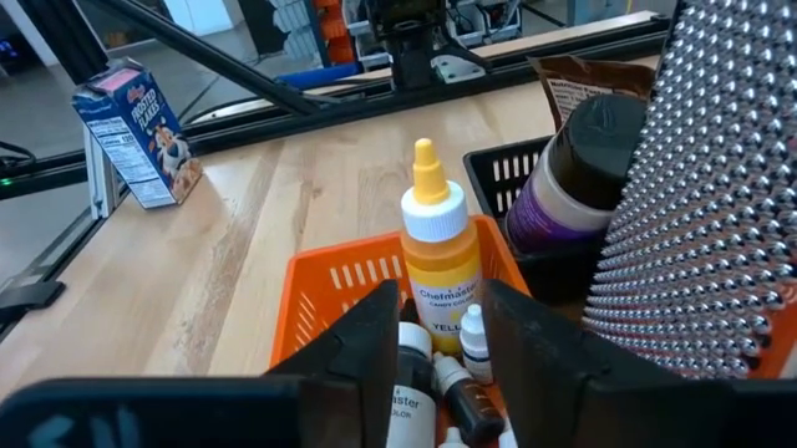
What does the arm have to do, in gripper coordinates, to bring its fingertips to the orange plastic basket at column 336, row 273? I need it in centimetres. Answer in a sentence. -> The fingertips will meet the orange plastic basket at column 336, row 273 after a gripper-frame move of 4.6 centimetres to the left, 4.8 centimetres down and 10.7 centimetres forward.
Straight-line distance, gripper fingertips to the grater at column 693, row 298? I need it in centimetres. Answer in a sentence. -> From the fingertips, the distance to the grater at column 693, row 298 comes to 6.6 centimetres.
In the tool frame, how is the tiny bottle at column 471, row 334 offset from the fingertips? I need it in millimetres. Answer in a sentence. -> In the end effector's own frame, reaching the tiny bottle at column 471, row 334 takes a move of 21 millimetres to the right, 53 millimetres down and 57 millimetres forward.
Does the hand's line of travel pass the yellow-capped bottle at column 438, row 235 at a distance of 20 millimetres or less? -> yes
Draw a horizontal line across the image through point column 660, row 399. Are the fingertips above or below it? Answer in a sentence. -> The fingertips appear above point column 660, row 399 in the image.
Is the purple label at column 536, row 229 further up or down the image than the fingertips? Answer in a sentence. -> The purple label at column 536, row 229 is further up in the image.
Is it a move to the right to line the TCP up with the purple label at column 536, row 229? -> yes
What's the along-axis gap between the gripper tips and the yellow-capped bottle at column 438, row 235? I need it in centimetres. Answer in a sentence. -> To be level with the yellow-capped bottle at column 438, row 235, the gripper must still advance 5.9 centimetres.
